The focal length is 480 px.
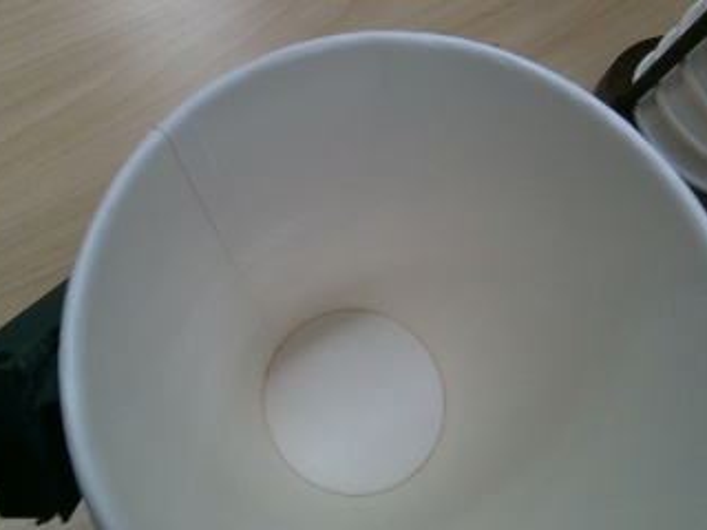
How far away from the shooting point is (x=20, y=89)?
193 mm

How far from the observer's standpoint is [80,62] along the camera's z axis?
0.663 ft

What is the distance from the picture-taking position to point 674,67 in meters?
0.192

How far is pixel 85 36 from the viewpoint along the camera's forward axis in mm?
208

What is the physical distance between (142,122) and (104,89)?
0.96 inches

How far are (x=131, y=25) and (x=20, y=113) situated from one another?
6.4 centimetres

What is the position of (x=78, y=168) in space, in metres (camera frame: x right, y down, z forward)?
(-0.108, -0.038, 0.182)

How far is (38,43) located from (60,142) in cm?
5.6

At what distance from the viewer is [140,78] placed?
0.203 metres

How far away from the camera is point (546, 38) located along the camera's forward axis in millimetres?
248

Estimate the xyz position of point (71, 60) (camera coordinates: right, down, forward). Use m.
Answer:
(-0.123, -0.089, 0.202)

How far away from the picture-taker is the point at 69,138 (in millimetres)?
187

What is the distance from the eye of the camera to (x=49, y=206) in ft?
0.574

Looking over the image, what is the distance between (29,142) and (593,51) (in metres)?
0.266
